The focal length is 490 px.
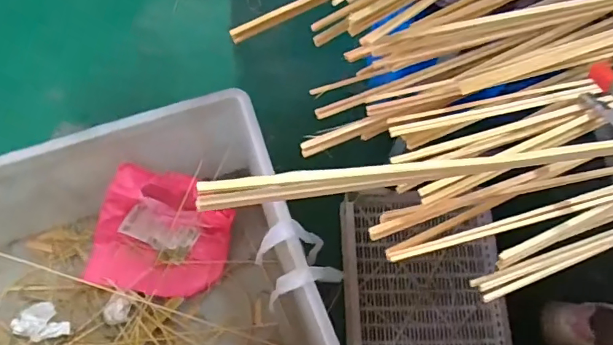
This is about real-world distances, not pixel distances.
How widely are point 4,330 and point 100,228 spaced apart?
231mm

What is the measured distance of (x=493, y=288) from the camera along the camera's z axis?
0.22 m

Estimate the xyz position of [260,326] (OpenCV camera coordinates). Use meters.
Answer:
(-0.080, 0.265, 0.843)

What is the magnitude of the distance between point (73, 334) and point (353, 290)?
0.47m

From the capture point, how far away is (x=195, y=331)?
0.83 meters

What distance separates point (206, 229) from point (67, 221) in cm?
25.3

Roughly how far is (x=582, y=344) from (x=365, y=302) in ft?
1.14

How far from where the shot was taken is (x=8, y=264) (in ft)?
2.85

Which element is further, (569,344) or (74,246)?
(74,246)

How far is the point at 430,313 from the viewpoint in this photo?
2.685ft

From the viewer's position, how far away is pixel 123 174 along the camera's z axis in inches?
30.36

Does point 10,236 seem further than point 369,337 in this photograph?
Yes

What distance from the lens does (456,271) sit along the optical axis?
83.3 centimetres

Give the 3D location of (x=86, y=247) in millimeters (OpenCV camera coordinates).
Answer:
(-403, 138, 900)

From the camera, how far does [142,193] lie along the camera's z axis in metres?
0.79

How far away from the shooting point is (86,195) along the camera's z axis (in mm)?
830

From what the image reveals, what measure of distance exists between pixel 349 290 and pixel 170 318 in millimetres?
308

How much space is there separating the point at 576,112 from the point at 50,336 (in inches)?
33.74

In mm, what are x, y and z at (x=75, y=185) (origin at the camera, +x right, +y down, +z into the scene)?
(-374, 21, 797)

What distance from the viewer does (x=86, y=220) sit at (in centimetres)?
89.1

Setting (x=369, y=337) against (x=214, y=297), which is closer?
(x=369, y=337)
